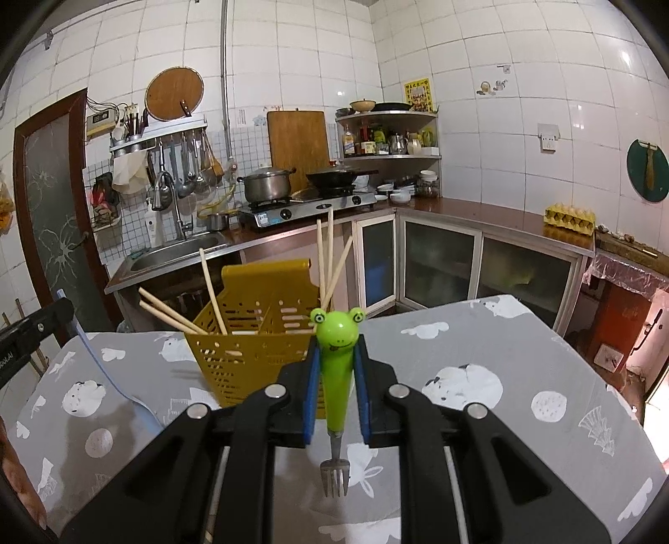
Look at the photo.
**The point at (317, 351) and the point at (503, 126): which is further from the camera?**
the point at (503, 126)

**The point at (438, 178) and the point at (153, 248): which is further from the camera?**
the point at (438, 178)

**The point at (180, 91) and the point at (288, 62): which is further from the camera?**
the point at (288, 62)

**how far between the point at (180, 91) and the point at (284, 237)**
45 inches

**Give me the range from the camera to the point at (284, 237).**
43 inches

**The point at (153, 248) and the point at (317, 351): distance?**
57 inches

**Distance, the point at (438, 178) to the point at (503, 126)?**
26 inches

